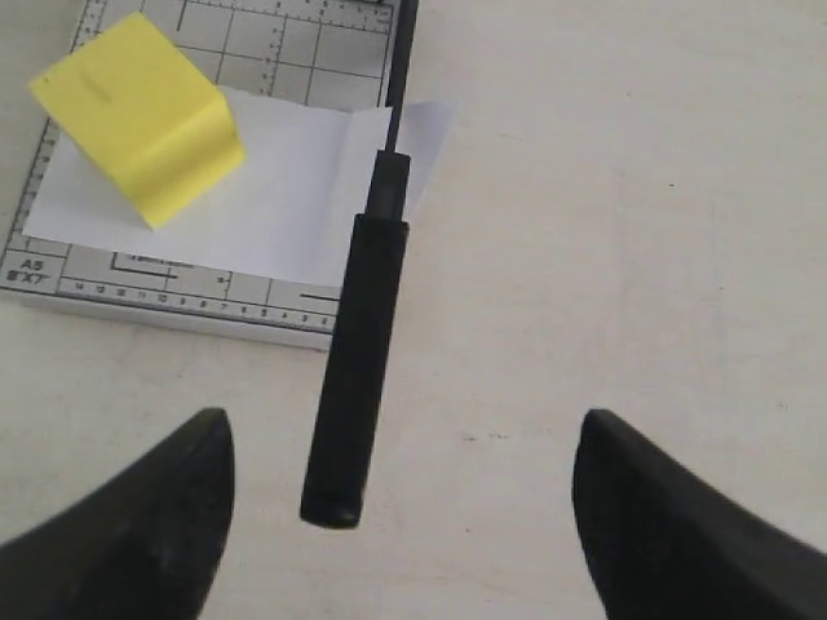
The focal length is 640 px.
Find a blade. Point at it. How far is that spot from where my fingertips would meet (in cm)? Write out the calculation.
Where the fingertips would meet: pixel (407, 456), depth ≈ 12.1 cm
Blade: pixel (355, 386), depth ≈ 19.4 cm
Ahead = object depth - fingertip depth = 19.4 - 12.1 = 7.3 cm
Right of the fingertips ≈ -1.6 cm
Down from the fingertips ≈ 0.0 cm
Straight-line distance = √(ahead² + right² + down²) = √(7.3² + (-1.6)² + 0.0²) = 7.5 cm
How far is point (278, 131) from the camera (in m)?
0.348
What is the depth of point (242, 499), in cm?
32.7
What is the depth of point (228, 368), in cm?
34.6
